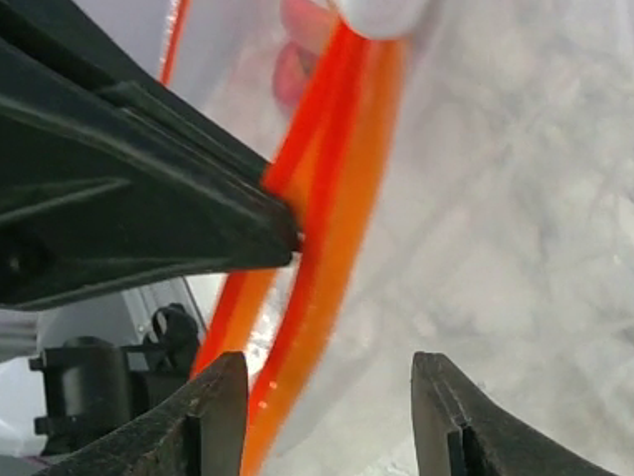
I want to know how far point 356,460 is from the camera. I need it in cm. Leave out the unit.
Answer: 45.8
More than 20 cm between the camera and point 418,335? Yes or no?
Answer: Yes
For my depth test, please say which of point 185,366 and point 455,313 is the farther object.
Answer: point 185,366
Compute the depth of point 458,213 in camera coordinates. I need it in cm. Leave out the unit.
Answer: 43.3
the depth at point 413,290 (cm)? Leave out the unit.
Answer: 44.9
